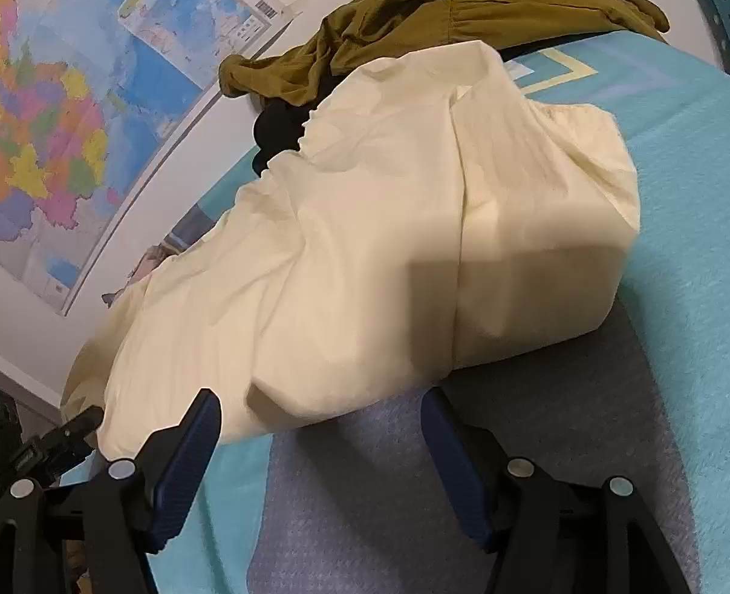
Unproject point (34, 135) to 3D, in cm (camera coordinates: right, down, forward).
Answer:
(-56.5, -29.2, 40.8)

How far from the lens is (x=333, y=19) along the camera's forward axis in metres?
0.285

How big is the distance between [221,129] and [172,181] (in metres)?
0.129

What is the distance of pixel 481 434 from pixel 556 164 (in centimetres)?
7.8

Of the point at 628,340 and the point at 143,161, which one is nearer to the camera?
the point at 628,340

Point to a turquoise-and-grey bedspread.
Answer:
[710, 248]

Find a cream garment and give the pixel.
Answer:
(378, 248)

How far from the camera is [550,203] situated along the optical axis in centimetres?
9.4

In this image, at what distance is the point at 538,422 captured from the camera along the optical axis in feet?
0.348

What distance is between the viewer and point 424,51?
178 millimetres

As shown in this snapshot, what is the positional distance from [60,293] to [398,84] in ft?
3.089

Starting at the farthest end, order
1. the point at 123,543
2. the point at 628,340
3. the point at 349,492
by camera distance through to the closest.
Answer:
the point at 349,492 → the point at 628,340 → the point at 123,543

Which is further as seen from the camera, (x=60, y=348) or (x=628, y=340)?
(x=60, y=348)

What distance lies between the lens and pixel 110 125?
1.421ft

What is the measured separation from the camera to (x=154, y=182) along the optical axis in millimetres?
520

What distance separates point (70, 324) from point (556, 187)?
1.134m

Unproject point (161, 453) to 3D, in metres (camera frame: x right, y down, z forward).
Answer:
(-0.048, 0.038, 0.073)

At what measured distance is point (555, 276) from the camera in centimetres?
10.0

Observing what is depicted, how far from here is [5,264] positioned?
0.619 metres

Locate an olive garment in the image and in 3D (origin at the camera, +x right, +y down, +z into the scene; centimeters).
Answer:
[438, 0], at (6.8, -23.5, 22.3)
